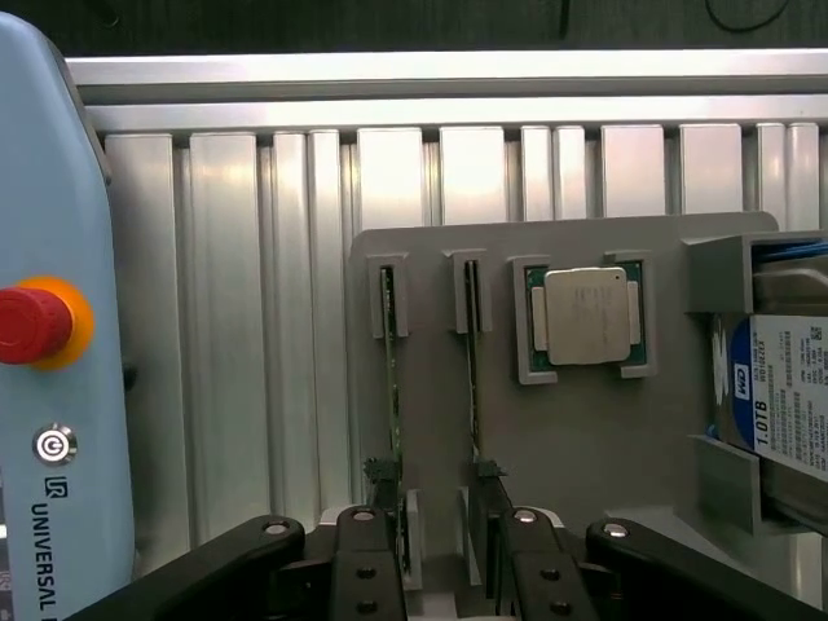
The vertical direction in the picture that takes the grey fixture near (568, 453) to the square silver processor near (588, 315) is up.
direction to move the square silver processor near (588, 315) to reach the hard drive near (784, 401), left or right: right
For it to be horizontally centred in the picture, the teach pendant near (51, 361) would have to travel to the right.
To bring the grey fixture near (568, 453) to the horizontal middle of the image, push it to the left.
